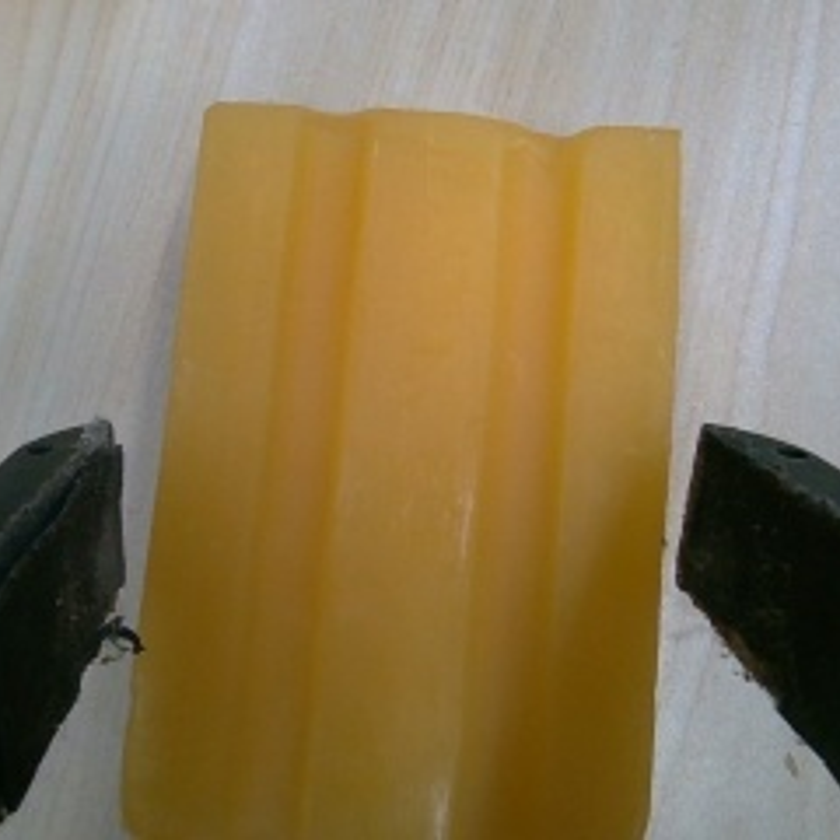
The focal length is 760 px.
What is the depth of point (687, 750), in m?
0.127
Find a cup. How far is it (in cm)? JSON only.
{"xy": [407, 474], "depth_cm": 10.5}
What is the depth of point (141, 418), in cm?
14.0
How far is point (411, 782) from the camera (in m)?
0.101
